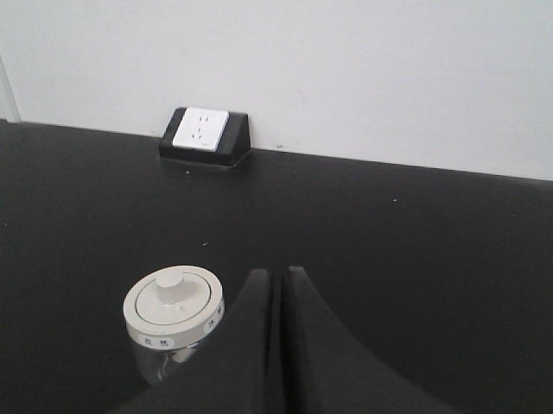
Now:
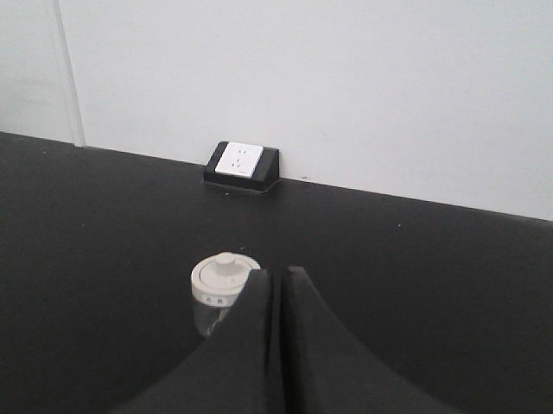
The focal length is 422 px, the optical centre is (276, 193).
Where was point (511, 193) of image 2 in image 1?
[525, 153]
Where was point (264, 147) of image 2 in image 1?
[230, 113]
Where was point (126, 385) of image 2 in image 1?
out of view
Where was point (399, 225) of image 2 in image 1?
[395, 200]
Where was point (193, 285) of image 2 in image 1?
[127, 322]
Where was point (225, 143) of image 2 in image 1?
[183, 110]
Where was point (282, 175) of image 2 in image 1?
[253, 145]
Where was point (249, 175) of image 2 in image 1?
[213, 148]
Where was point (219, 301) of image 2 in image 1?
[163, 343]
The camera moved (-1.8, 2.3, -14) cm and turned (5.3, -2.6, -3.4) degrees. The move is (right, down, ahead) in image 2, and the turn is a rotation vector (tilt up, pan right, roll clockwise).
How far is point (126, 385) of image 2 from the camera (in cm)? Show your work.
Same point in image 1: out of view, so can't triangulate
Estimated depth ≈ 44.2 cm
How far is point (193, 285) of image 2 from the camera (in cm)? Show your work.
Same point in image 1: (127, 322)
Lens distortion: small
Corrected for the turn = (127, 322) rotated by (-5.3, 2.6, 3.4) degrees = (135, 355)
Disparity in y = 355 - 285 = 70 px
Pixels from centre = 355 - 193 = 162 px
Depth = (focal length · move down - pixels from centre · move ahead) / disparity = (422 · 2.3 - 162 · (-14)) / 70 = (970.6 - (-2268)) / 70 = 3238.6 / 70 = 46.3 cm
